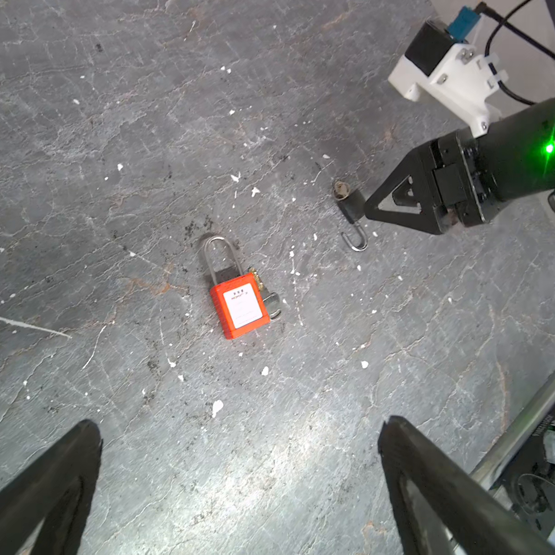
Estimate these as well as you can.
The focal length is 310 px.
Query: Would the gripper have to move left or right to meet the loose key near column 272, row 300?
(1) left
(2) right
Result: (2)
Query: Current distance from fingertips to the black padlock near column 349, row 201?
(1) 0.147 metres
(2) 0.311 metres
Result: (2)
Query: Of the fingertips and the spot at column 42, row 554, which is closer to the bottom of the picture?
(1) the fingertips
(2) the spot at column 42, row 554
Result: (2)
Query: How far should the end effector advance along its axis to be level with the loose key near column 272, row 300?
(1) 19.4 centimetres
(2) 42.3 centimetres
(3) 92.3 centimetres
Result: (1)
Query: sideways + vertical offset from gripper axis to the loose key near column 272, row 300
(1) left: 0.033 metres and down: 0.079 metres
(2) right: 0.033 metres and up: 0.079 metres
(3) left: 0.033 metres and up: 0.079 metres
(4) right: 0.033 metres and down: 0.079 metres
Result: (4)
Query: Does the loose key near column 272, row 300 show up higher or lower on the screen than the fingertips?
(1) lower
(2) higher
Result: (2)
